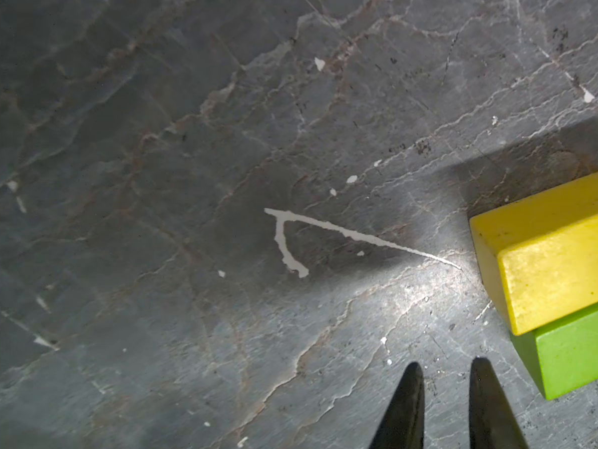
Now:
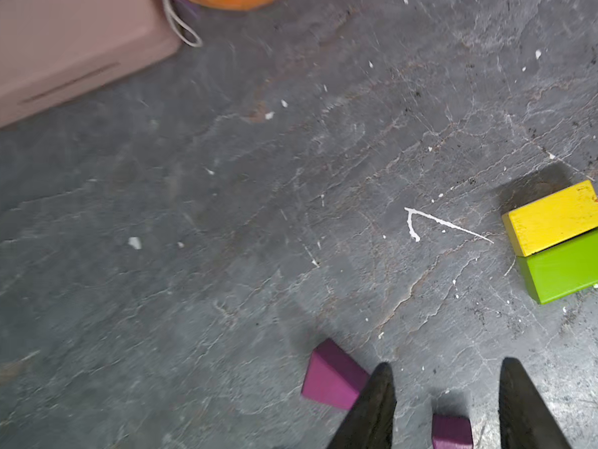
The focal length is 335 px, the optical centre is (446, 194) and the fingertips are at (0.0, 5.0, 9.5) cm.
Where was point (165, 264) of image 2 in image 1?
out of view
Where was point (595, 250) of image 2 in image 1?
out of view
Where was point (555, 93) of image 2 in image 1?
out of view
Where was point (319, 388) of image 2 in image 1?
out of view
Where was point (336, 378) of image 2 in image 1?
out of view
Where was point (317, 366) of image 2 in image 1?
out of view
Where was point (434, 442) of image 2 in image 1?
out of view
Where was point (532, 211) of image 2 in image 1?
[547, 249]
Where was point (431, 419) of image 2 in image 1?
out of view
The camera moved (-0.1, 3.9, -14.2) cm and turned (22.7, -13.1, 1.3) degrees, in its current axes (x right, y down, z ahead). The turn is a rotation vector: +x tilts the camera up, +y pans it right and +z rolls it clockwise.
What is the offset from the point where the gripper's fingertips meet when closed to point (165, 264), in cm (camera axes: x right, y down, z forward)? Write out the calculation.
In image 1: out of view, so can't triangulate
Depth by eye ≈ 24.2 cm
Right of the camera ≈ -20.3 cm
Down from the camera ≈ 4.8 cm
From the fingertips = (right, down, depth) - fingertips = (-20.3, 4.8, 24.2) - (0.0, 5.0, 9.5) = (-20.3, -0.2, 14.7) cm
Between the fingers? no
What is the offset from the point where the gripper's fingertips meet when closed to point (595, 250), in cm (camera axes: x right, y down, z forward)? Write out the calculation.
In image 1: out of view, so can't triangulate
Depth by eye ≈ 21.5 cm
Right of the camera ≈ 9.6 cm
Down from the camera ≈ 3.4 cm
From the fingertips = (right, down, depth) - fingertips = (9.6, 3.4, 21.5) - (0.0, 5.0, 9.5) = (9.6, -1.6, 12.0) cm
Between the fingers? no
